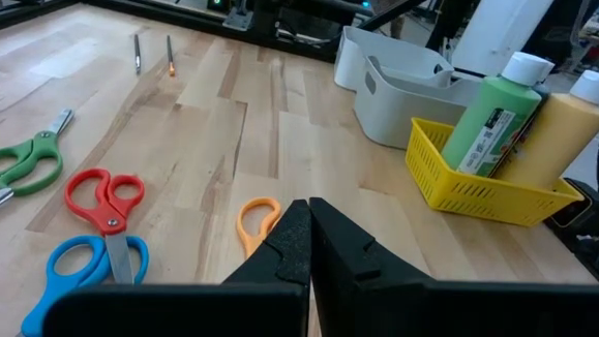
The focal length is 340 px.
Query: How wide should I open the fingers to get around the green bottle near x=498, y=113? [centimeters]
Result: 4.7 centimeters.
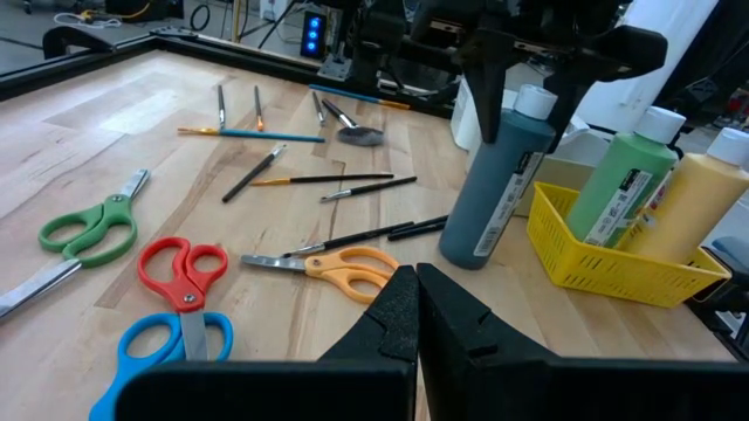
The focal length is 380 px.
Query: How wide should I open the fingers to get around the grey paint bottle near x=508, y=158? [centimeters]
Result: 4.5 centimeters.
